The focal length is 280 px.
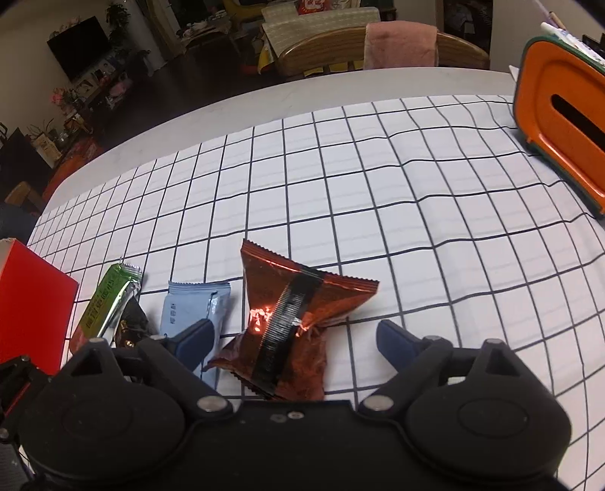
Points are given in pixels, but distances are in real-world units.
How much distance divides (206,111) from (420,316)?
42.0 centimetres

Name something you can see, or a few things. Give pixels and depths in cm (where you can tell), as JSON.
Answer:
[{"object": "white checked cloth", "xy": [378, 189], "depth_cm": 23.9}, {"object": "orange tissue holder", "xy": [560, 128]}, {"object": "brown foil packet", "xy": [291, 321], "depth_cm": 13.5}, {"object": "green bar", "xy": [106, 306], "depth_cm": 22.1}]

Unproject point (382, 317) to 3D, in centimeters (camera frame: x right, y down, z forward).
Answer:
(6.0, 4.0, 18.5)

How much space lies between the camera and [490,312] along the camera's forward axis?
0.17m

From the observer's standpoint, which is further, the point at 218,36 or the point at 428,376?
the point at 218,36

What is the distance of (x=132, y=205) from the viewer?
1.041ft

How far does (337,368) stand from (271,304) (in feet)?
0.24

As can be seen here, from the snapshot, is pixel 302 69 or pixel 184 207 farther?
pixel 302 69

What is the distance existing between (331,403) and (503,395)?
4.4 centimetres

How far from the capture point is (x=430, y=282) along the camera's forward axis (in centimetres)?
18.8

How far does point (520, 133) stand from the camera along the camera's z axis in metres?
0.23

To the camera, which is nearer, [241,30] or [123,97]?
[123,97]

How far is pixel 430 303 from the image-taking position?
0.18 m

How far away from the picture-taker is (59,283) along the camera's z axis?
0.24 metres

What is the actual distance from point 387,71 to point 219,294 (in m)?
0.41

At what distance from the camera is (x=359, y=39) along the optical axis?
17.30 inches

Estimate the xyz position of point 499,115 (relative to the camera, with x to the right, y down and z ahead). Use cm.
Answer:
(25.7, -18.0, 25.3)

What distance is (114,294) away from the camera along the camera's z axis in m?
0.23
